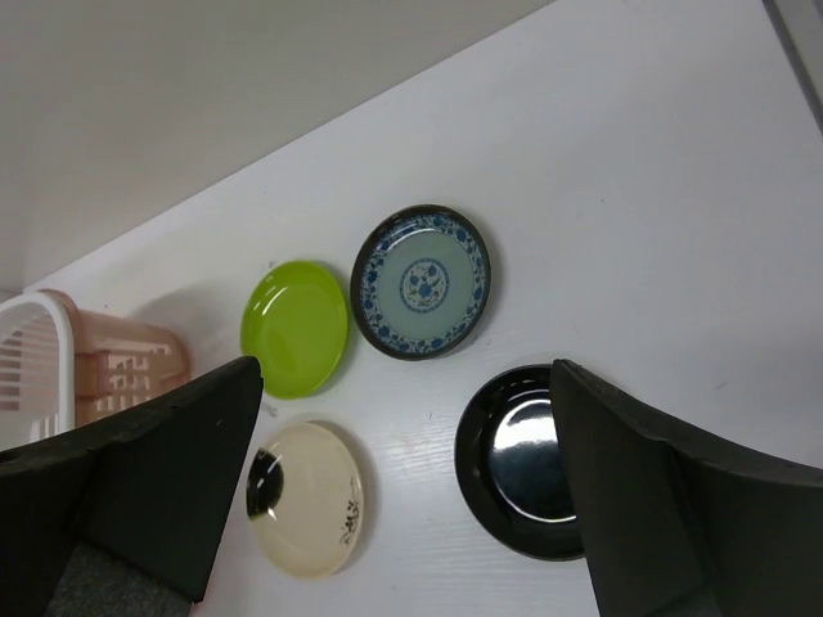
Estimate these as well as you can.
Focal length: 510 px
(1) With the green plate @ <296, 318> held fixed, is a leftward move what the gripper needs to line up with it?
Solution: yes
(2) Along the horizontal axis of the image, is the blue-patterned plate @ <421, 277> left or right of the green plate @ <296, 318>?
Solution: right
